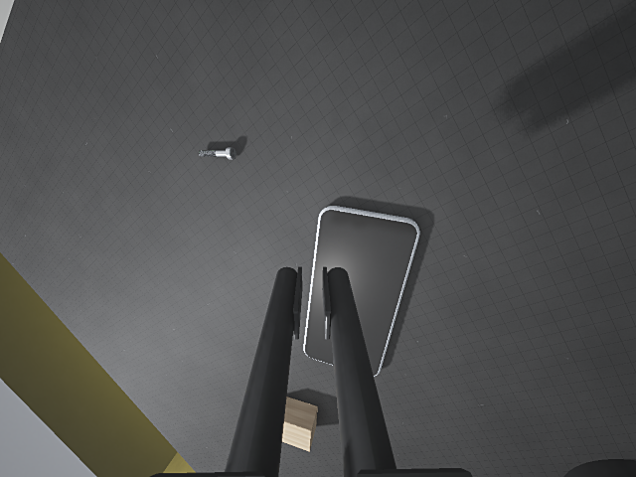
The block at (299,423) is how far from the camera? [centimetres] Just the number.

24.7

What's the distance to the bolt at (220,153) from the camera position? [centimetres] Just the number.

18.7

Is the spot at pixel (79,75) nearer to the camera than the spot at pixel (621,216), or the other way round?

spot at pixel (621,216)

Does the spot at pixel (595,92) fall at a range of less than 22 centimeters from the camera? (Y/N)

Y

